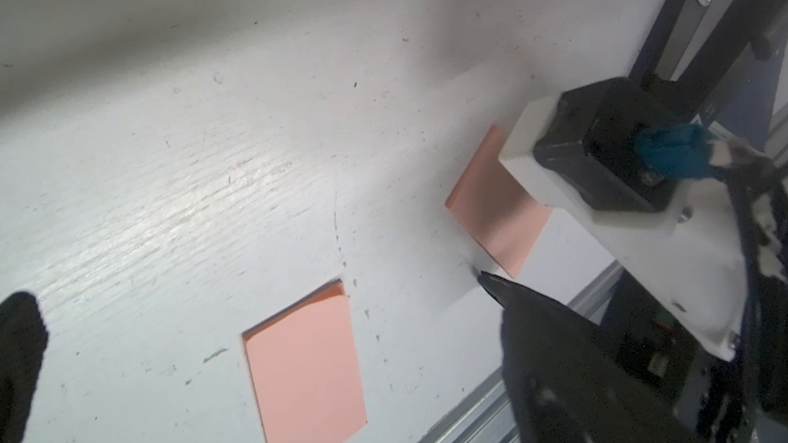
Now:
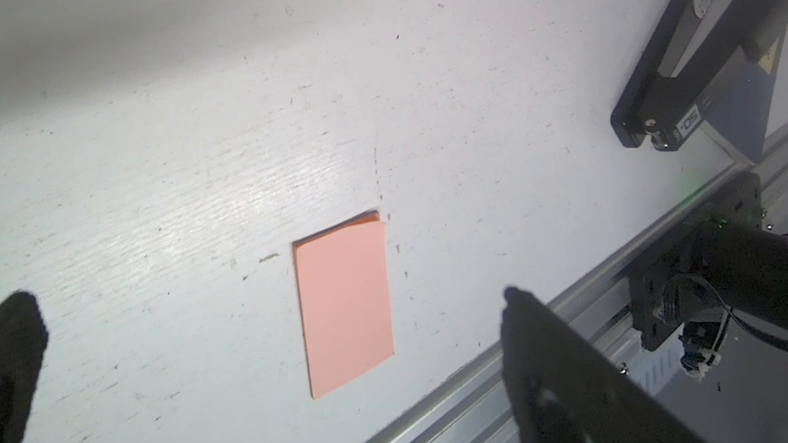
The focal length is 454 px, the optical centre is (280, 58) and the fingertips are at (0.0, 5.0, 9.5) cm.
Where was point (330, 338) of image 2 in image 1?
[294, 425]
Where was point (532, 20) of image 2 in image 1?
[515, 37]
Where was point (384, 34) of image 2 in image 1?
[338, 83]
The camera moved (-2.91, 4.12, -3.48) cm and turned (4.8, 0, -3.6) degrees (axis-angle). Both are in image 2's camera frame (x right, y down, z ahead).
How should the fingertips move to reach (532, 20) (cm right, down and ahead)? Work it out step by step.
In image 1: (515, 37)
Lens distortion: small
Corrected for the turn = (515, 37) rotated by (-4.8, 0, 3.6) degrees = (515, 90)
Shift in y = 90 - 20 = 70 px
Pixels from centre = 90 - 58 = 32 px
Depth = (focal length * move down - pixels from centre * move ahead) / shift = (454 * 4.12 - 32 * (-3.48)) / 70 = (1870.48 - (-111.36)) / 70 = 1981.84 / 70 = 28.3 cm
Right of the camera ≈ 15.7 cm
Down from the camera ≈ -2.2 cm
From the fingertips = (right, down, depth) - fingertips = (15.7, -2.2, 28.3) - (0.0, 5.0, 9.5) = (15.7, -7.2, 18.8) cm
Would the fingertips close on that exact spot? no
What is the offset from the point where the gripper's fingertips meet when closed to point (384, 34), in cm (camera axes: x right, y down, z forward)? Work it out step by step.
In image 1: (338, 83)
Lens distortion: small
Corrected for the turn = (338, 83) rotated by (-4.8, 0, 3.6) degrees = (336, 125)
Shift in y = 125 - 34 = 91 px
Pixels from centre = 125 - 58 = 67 px
Depth = (focal length * move down - pixels from centre * move ahead) / shift = (454 * 4.12 - 67 * (-3.48)) / 91 = (1870.48 - (-233.16)) / 91 = 2103.64 / 91 = 23.1 cm
Right of the camera = (x - centre x) * depth / focal length = (384 - 280) * 23.1 / 454 = 5.3 cm
Down from the camera = (y - centre y) * depth / focal length = (34 - 58) * 23.1 / 454 = -1.2 cm
From the fingertips = (right, down, depth) - fingertips = (5.3, -1.2, 23.1) - (0.0, 5.0, 9.5) = (5.3, -6.2, 13.6) cm
Would the fingertips close on that exact spot? no
